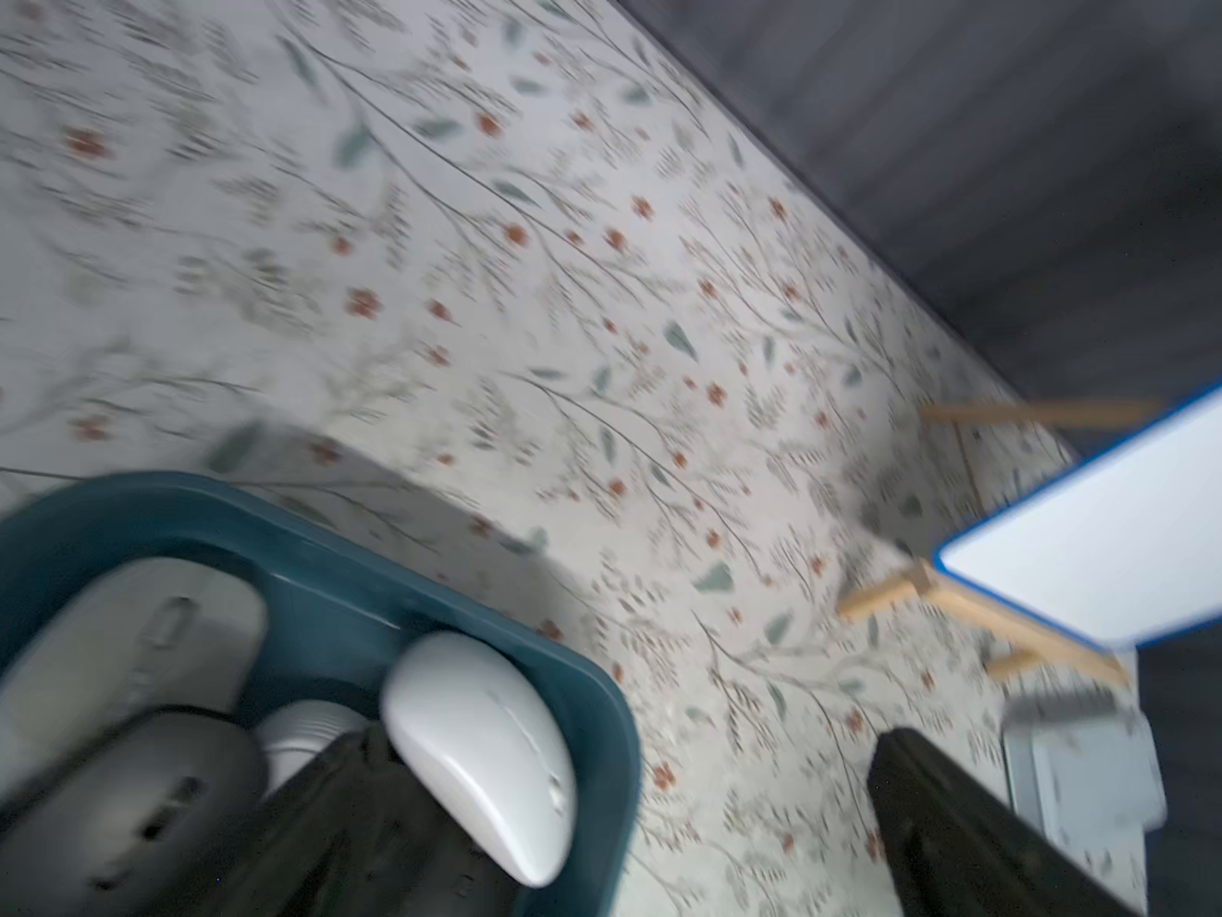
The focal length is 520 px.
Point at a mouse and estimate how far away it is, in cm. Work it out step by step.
Position in the image: (475, 737)
Edges: (404, 653), (571, 840)
Span in pixels = √((571 - 404)² + (840 - 653)²) = 251 px
True span ≈ 10.4 cm
Depth = focal length · true span / span in pixels = 520 · 10.4 / 251 = 21.5 cm
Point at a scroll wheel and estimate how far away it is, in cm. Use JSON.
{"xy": [177, 611], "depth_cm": 19.7}
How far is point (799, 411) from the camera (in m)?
0.420
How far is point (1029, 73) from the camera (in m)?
0.390
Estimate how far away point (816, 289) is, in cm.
46.4
